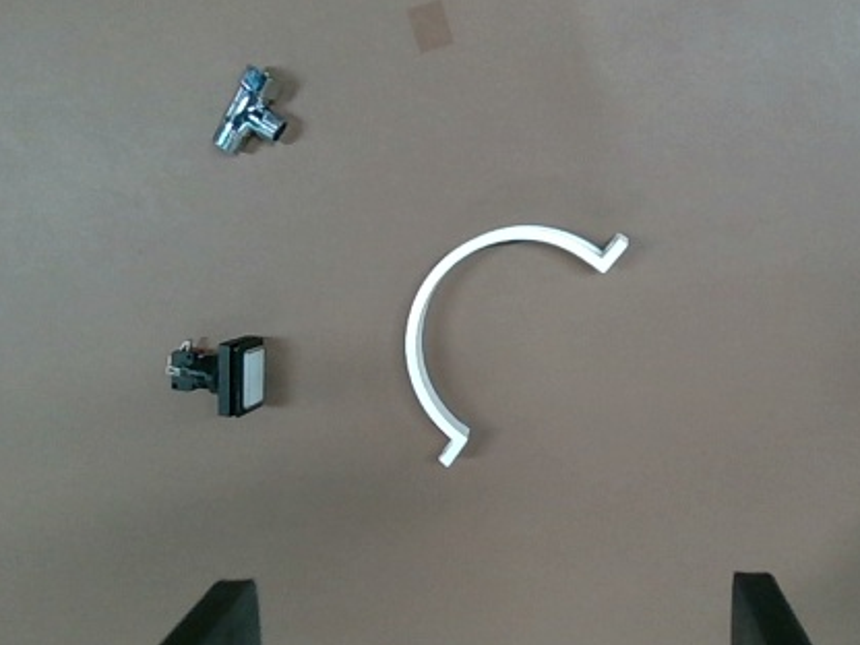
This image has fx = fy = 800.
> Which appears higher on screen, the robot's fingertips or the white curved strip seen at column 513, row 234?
the white curved strip seen at column 513, row 234
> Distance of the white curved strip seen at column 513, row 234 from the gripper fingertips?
about 39.1cm
